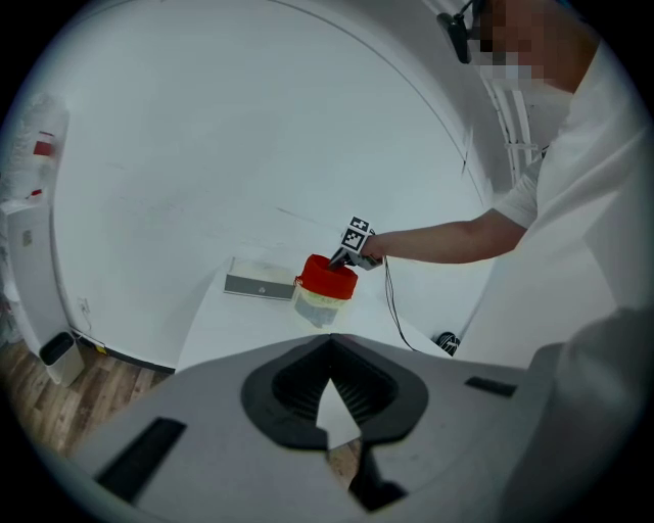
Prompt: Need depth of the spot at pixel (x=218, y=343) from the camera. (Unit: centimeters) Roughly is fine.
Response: 26 cm

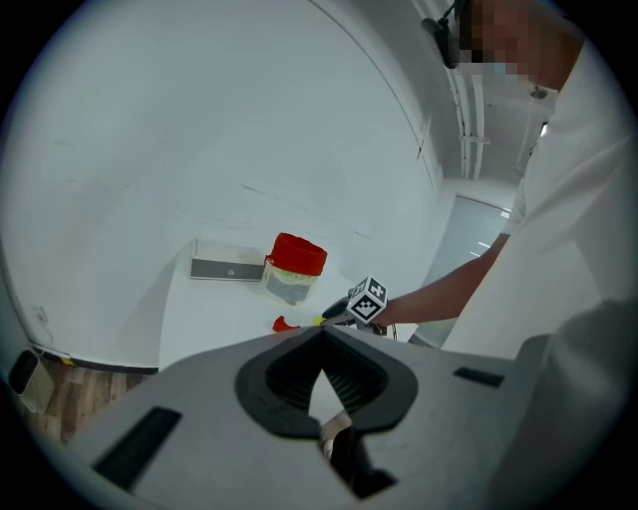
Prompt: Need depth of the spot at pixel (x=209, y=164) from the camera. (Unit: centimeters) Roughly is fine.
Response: 39 cm

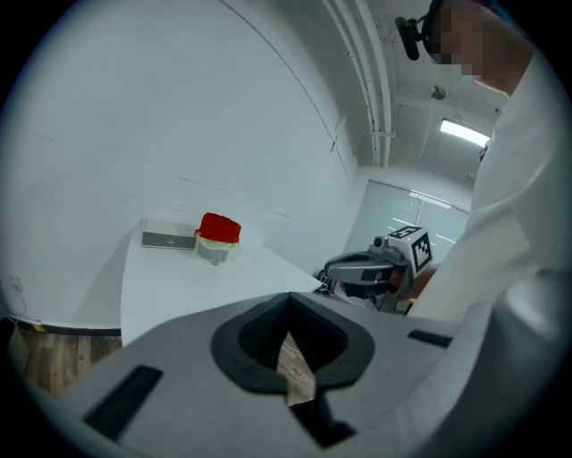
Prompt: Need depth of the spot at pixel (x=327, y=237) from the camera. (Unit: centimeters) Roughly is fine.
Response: 225 cm

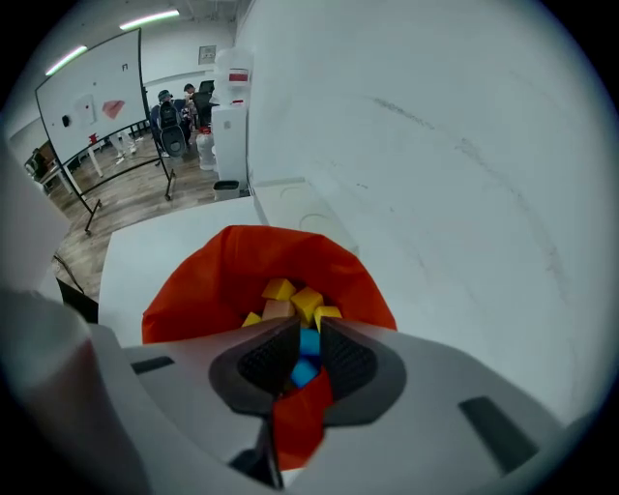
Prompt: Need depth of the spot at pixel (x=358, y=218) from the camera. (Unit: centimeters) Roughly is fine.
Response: 25 cm

